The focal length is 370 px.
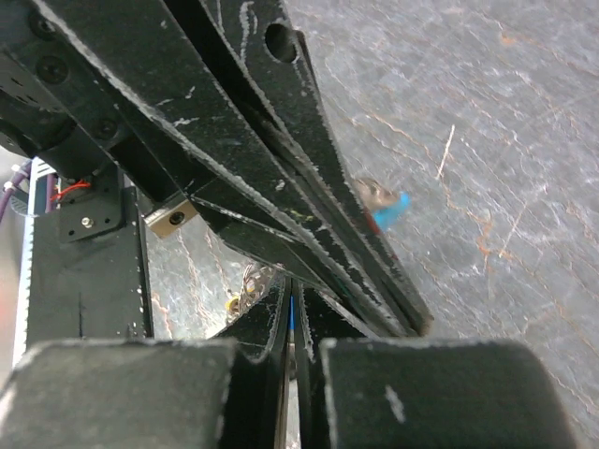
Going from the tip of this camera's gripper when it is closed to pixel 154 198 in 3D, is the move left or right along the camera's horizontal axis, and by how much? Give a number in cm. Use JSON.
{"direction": "left", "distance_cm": 5.0}

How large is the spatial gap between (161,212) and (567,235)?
32.0 cm

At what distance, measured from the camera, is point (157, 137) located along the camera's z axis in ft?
0.345

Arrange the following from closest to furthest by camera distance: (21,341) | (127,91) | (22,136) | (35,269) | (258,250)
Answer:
(127,91) → (258,250) → (22,136) → (21,341) → (35,269)

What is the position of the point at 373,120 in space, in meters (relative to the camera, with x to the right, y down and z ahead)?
(0.080, -0.111, 0.384)

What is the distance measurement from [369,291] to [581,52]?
0.447 meters

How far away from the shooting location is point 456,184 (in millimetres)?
337

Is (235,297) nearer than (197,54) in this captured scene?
No

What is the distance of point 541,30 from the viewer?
15.75 inches

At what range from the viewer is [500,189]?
0.327 meters

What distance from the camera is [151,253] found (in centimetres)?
36.0

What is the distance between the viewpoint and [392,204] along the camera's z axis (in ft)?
1.112

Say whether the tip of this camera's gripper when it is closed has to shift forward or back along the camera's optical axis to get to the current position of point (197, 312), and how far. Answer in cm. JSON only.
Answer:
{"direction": "forward", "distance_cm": 17.6}

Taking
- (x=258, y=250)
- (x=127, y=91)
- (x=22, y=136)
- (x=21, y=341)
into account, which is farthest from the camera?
(x=21, y=341)

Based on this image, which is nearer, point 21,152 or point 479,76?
point 21,152

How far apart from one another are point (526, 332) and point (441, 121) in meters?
0.212

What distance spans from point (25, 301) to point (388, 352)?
1.410 ft

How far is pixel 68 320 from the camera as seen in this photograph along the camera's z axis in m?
0.339

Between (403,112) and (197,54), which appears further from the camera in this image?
(403,112)

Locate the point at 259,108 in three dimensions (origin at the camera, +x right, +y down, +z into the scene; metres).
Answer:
(-0.009, -0.028, 0.087)

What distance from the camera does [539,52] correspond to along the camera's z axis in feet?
1.269

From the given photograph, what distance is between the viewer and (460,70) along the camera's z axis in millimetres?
394

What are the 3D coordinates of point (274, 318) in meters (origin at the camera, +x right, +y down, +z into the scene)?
(-0.006, 0.024, 0.095)

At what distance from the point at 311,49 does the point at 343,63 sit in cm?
4.9

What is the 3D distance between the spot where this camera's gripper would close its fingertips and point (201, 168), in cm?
5.8

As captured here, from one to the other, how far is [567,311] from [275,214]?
291 mm

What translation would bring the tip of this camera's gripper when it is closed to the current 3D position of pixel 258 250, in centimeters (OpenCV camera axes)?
(-1.2, -1.2, -2.3)
